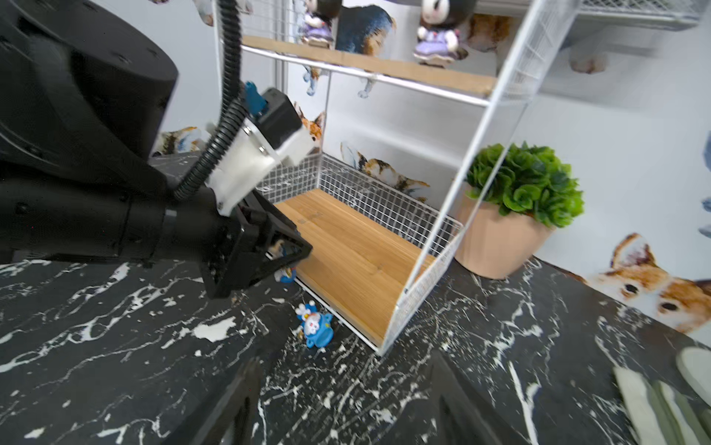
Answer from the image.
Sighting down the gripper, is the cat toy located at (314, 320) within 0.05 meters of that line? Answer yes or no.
no
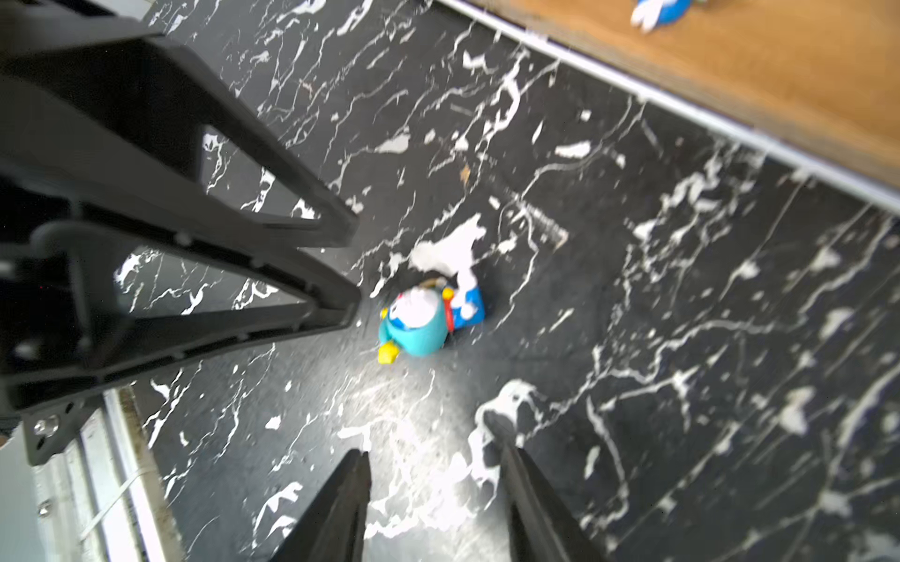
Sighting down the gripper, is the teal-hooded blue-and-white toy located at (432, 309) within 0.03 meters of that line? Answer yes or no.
yes
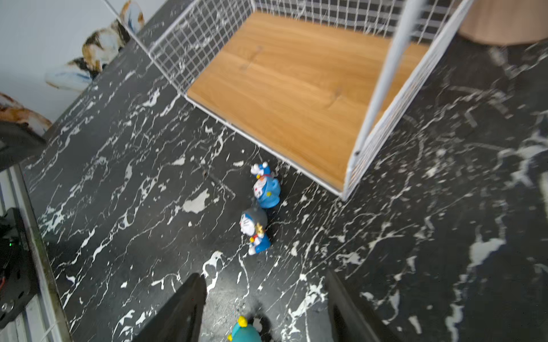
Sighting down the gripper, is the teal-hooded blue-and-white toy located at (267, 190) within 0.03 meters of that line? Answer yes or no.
yes
